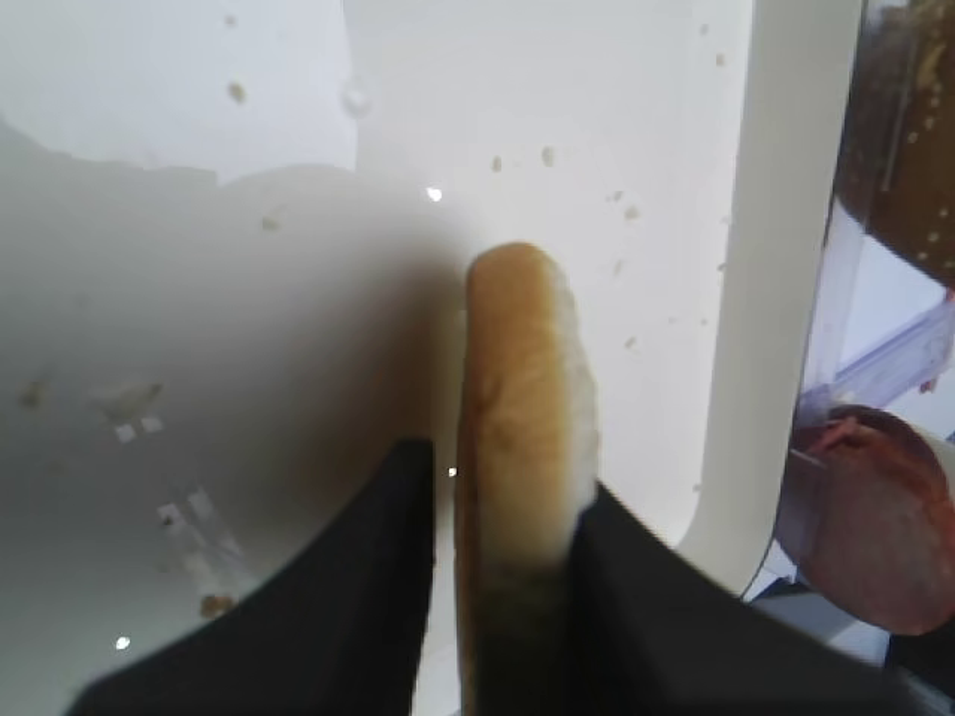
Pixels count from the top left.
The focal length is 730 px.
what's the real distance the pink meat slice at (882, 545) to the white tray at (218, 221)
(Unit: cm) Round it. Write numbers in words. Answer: twenty-two centimetres
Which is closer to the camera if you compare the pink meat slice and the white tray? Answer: the white tray
